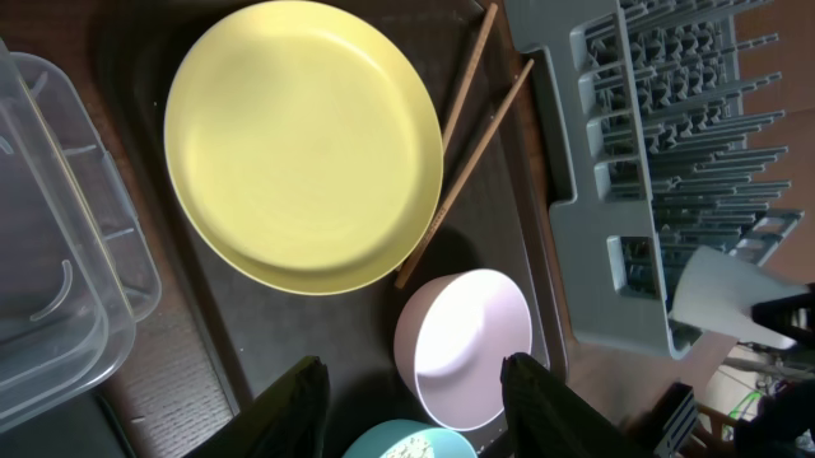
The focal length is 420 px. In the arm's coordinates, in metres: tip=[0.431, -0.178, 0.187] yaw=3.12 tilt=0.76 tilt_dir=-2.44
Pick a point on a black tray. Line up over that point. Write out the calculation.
Black tray: at (270, 326)
Where the gripper would land: (224, 287)
Error right in the image ≈ 0.029 m
Error up in the image ≈ -0.027 m
Image right, in the arm's axes = (cos(yaw), sin(yaw)) = (cos(3.12), sin(3.12)) = (-1.000, 0.022)
Image up, in the arm's axes = (-sin(yaw), cos(yaw)) = (-0.022, -1.000)
Move = error right × image right + error up × image up = 0.029 × (-1.000, 0.022) + (-0.027) × (-0.022, -1.000) = (-0.028, 0.028) m
Target = tip + move = (0.431, -0.178) + (-0.028, 0.028) = (0.403, -0.150) m
Distance to move = √((-0.028)² + 0.028²) = 0.040 m
Lined up before moving (within 0.02 m)? 0.040 ≥ 0.02, so no
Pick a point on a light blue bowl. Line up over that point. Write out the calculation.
Light blue bowl: at (391, 431)
Where the gripper would land: (224, 287)
Error right in the image ≈ 0.104 m
Error up in the image ≈ -0.104 m
Image right, in the arm's axes = (cos(yaw), sin(yaw)) = (cos(3.12), sin(3.12)) = (-1.000, 0.022)
Image up, in the arm's axes = (-sin(yaw), cos(yaw)) = (-0.022, -1.000)
Move = error right × image right + error up × image up = 0.104 × (-1.000, 0.022) + (-0.104) × (-0.022, -1.000) = (-0.102, 0.106) m
Target = tip + move = (0.431, -0.178) + (-0.102, 0.106) = (0.329, -0.072) m
Distance to move = √((-0.102)² + 0.106²) = 0.147 m
Lined up before moving (within 0.02 m)? 0.147 ≥ 0.02, so no
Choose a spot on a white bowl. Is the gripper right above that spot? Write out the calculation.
White bowl: at (465, 322)
Where the gripper would land: (224, 287)
Error right in the image ≈ 0.193 m
Error up in the image ≈ -0.042 m
Image right, in the arm's axes = (cos(yaw), sin(yaw)) = (cos(3.12), sin(3.12)) = (-1.000, 0.022)
Image up, in the arm's axes = (-sin(yaw), cos(yaw)) = (-0.022, -1.000)
Move = error right × image right + error up × image up = 0.193 × (-1.000, 0.022) + (-0.042) × (-0.022, -1.000) = (-0.192, 0.046) m
Target = tip + move = (0.431, -0.178) + (-0.192, 0.046) = (0.239, -0.132) m
Distance to move = √((-0.192)² + 0.046²) = 0.197 m
Lined up (within 0.02 m)? 0.197 ≥ 0.02, so no
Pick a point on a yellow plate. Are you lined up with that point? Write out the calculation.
Yellow plate: at (303, 135)
Where the gripper would land: (224, 287)
Error right in the image ≈ 0.047 m
Error up in the image ≈ 0.099 m
Image right, in the arm's axes = (cos(yaw), sin(yaw)) = (cos(3.12), sin(3.12)) = (-1.000, 0.022)
Image up, in the arm's axes = (-sin(yaw), cos(yaw)) = (-0.022, -1.000)
Move = error right × image right + error up × image up = 0.047 × (-1.000, 0.022) + 0.099 × (-0.022, -1.000) = (-0.049, -0.098) m
Target = tip + move = (0.431, -0.178) + (-0.049, -0.098) = (0.382, -0.276) m
Distance to move = √((-0.049)² + (-0.098)²) = 0.110 m
Lined up (within 0.02 m)? 0.110 ≥ 0.02, so no
